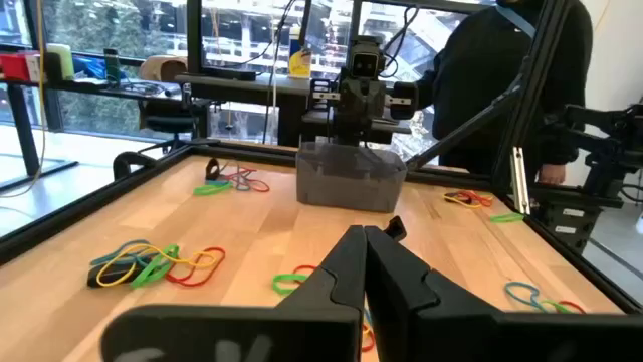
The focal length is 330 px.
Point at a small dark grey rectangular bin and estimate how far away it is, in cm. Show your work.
Pixel: (352, 177)
Endpoints: (298, 171), (402, 183)
Apparent size = √((402 - 298)² + (183 - 171)²) = 105 px
True size ≈ 17.9 cm
Depth = focal length × true size / apparent size = 330 × 17.9 / 105 = 56.3 cm
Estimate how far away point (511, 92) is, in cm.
68.4
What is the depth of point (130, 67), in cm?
293.2
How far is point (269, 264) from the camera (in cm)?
39.7
